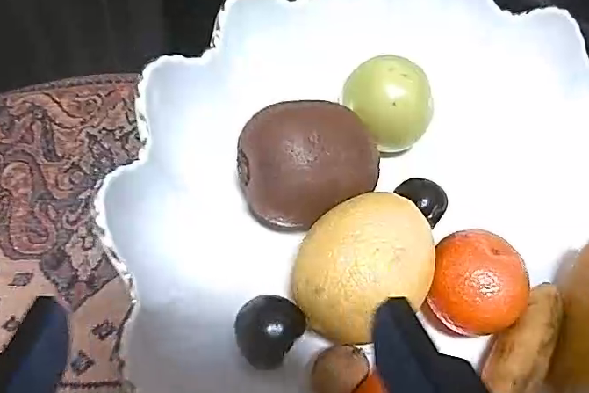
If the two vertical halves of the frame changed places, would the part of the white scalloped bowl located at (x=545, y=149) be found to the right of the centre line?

No

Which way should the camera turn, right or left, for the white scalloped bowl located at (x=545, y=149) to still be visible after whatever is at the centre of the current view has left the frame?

Right

